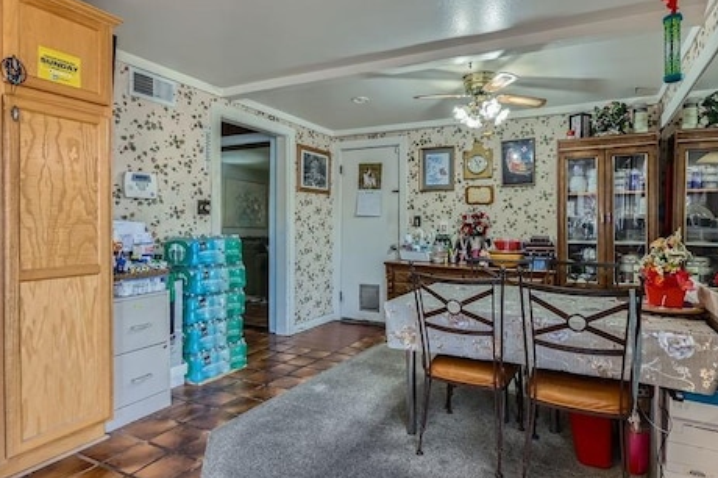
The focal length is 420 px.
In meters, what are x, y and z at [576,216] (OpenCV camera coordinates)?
(1.98, -0.21, 3.66)

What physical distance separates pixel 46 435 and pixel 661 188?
4.22m

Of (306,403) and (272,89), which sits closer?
(306,403)

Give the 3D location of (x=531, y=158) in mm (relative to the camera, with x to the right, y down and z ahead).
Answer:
(1820, -847, 4250)

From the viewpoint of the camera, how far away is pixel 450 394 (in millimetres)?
2689

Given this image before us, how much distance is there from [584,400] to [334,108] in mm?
3474

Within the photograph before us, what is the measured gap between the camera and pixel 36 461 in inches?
90.4

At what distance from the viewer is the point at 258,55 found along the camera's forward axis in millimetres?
3045

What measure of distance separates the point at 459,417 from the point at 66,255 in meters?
2.37

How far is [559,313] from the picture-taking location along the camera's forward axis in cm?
171

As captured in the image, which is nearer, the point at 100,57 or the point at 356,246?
the point at 100,57

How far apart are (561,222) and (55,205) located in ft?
11.9

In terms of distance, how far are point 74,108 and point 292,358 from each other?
2.57 meters

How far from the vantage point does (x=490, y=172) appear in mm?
4492

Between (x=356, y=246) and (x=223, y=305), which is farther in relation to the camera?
(x=356, y=246)

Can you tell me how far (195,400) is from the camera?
10.2 ft

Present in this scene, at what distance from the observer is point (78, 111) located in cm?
230

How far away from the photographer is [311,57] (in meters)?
3.03

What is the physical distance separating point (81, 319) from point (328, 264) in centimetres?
321

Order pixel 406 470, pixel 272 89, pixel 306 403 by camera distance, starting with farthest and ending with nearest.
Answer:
pixel 272 89 > pixel 306 403 > pixel 406 470

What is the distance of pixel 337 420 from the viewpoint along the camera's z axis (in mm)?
2662

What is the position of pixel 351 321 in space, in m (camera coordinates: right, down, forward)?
(-0.06, 1.00, 5.36)

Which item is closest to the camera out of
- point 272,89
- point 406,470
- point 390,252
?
point 406,470
